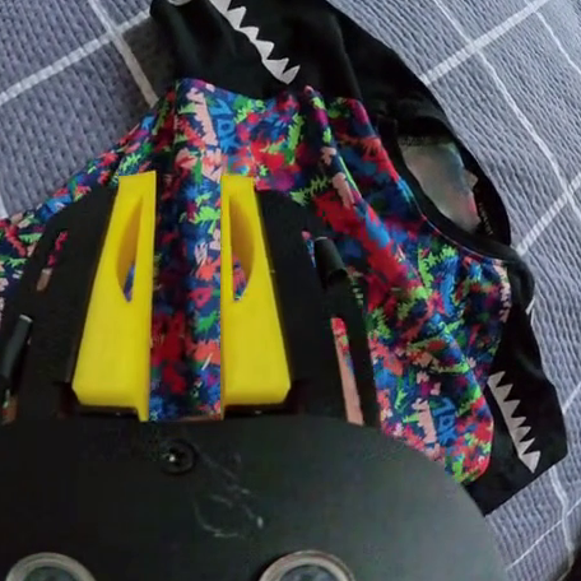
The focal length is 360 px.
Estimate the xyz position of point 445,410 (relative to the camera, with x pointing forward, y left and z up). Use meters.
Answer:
(0.257, -0.115, -0.092)

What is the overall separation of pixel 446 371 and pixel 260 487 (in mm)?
230

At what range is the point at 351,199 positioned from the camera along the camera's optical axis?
0.743ft

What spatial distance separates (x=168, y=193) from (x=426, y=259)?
0.607ft

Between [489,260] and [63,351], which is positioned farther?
[489,260]

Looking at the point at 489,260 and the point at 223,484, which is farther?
the point at 489,260

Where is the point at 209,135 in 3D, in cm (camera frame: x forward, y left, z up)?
(19.9, 4.8, 9.4)

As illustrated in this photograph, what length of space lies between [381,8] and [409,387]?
0.31 meters

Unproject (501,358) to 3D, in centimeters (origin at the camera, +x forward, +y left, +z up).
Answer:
(27.1, -16.9, -6.3)

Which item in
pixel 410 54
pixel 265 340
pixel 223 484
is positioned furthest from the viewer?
pixel 410 54

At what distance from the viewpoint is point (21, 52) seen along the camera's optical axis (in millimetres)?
183

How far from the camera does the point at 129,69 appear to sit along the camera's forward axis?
0.21 metres

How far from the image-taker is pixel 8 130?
192mm

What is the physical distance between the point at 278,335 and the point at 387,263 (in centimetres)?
17.3

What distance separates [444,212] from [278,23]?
0.19 metres

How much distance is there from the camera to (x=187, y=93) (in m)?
0.19

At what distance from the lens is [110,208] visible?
8.9 centimetres

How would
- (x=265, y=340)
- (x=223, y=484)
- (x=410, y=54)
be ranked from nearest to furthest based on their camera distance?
(x=223, y=484) < (x=265, y=340) < (x=410, y=54)

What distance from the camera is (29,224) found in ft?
0.62

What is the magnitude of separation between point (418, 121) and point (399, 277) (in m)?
0.12

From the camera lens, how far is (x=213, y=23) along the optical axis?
0.20 meters

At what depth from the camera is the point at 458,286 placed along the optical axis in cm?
26.1
